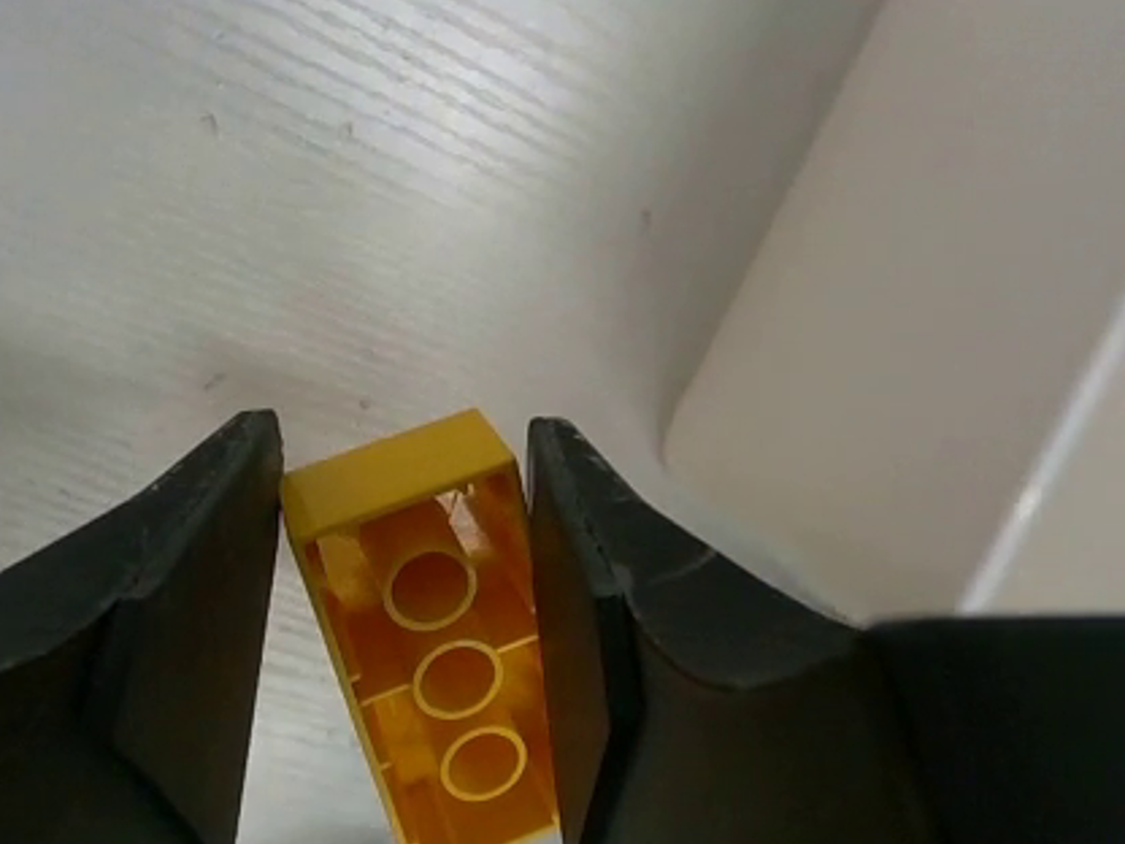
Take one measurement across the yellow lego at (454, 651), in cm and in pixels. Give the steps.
Physical size: about 6.3 cm
Edges: (382, 443), (520, 839)
Size in pixels = sqrt((520 - 382)^2 + (839 - 443)^2) = 419 px
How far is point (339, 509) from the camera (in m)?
0.139
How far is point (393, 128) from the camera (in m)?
0.198
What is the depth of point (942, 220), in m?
0.178
